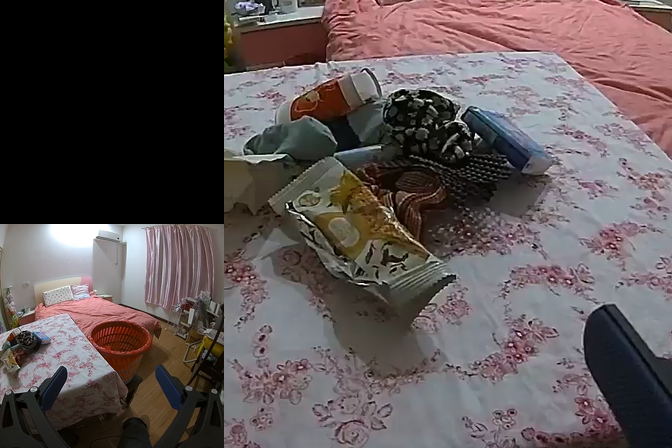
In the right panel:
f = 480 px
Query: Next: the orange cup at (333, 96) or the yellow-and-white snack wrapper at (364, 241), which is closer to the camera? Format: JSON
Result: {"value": "yellow-and-white snack wrapper"}
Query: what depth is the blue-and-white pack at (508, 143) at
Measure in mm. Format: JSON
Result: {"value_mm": 375}
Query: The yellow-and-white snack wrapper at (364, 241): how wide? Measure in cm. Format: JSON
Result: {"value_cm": 5.6}
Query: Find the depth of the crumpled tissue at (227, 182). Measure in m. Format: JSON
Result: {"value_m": 0.351}
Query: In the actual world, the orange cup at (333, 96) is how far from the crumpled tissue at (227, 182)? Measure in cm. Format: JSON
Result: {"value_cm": 12.7}
